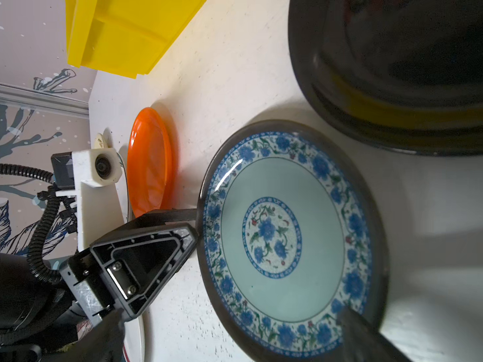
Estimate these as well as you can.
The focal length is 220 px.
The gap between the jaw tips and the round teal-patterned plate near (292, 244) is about 2.7 inches.
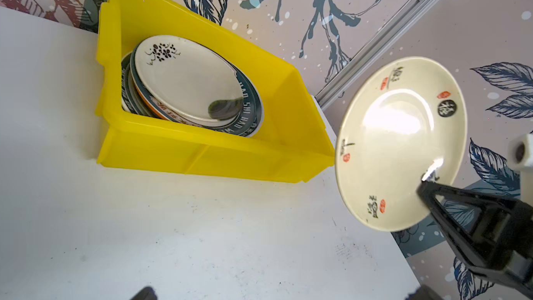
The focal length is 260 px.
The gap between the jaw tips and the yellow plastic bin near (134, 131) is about 8.7 inches.
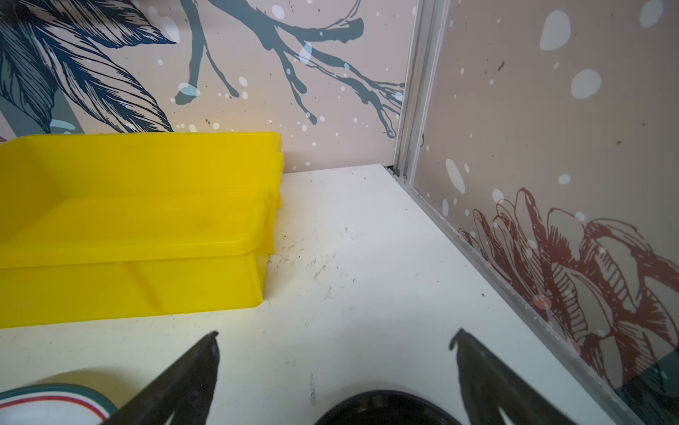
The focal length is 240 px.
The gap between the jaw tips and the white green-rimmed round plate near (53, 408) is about 9.8 inches.
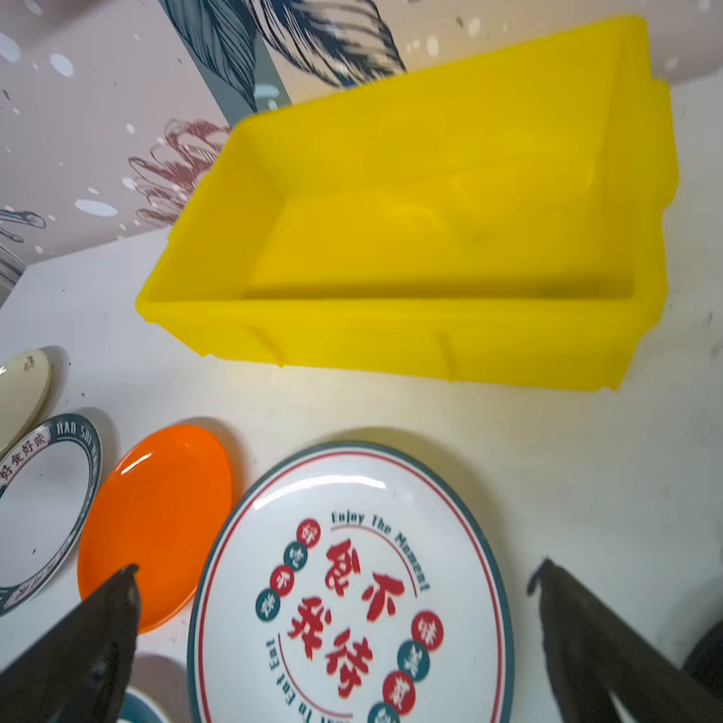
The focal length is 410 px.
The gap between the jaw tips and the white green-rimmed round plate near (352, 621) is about 7.6 inches.
